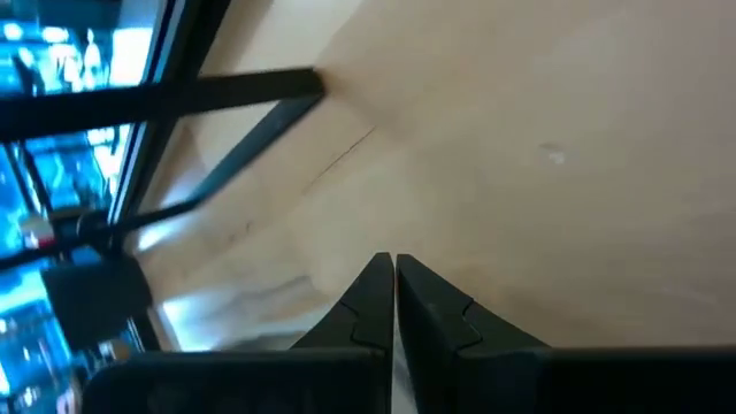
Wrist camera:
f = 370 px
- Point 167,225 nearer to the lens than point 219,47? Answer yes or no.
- no
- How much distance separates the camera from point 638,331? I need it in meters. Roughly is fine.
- 0.09 m
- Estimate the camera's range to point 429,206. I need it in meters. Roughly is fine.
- 0.12 m
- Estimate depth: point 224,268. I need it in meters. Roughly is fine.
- 0.27 m
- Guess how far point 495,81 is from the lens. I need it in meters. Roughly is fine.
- 0.09 m
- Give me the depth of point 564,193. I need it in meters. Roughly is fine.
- 0.09 m
